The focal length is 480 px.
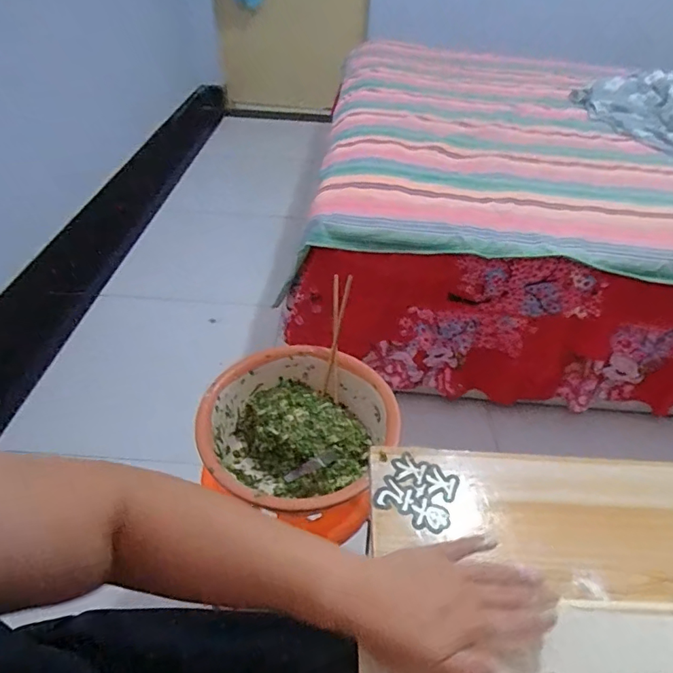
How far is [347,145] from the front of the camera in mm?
1258

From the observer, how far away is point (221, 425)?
2.422ft

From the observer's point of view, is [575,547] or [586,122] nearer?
[575,547]

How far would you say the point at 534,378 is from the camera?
46.87 inches

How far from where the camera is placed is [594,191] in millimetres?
1129

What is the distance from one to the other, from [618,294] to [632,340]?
0.501 ft

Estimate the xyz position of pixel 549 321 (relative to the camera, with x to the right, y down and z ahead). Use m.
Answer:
(0.475, -0.033, 1.074)

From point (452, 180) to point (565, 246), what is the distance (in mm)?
313

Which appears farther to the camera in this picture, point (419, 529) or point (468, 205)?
point (468, 205)

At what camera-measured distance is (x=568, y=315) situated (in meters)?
1.06

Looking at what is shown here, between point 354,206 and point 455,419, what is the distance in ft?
2.12

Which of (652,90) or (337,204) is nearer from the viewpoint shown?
(337,204)

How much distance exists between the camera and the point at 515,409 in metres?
1.32

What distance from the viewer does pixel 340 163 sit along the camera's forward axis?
3.907ft

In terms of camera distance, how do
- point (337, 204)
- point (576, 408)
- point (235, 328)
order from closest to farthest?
point (337, 204), point (576, 408), point (235, 328)

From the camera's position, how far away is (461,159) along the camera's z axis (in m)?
1.22

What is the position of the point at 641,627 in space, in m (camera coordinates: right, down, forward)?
(0.258, 0.246, 0.407)

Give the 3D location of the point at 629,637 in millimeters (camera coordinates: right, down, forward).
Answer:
(243, 251, 401)

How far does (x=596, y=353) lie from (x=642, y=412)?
0.883 feet

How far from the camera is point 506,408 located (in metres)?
1.32

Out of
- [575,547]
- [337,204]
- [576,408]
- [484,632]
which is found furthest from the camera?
[576,408]

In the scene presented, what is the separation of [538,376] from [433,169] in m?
0.57

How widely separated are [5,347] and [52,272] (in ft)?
0.97
